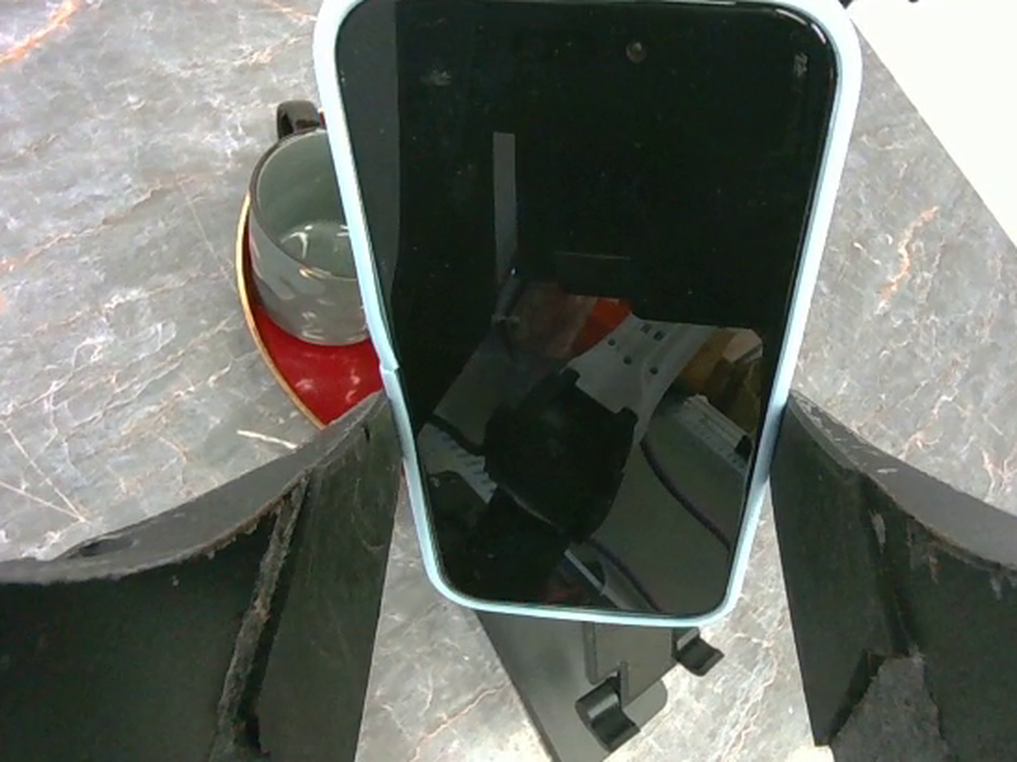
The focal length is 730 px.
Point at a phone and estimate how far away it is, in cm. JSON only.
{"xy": [590, 147], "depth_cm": 10.6}
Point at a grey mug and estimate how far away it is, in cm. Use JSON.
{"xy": [292, 261], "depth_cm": 33.2}
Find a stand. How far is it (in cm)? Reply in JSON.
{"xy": [597, 701], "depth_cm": 31.2}
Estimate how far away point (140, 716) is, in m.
0.063
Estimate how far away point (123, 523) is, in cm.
33.4
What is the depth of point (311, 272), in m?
0.335
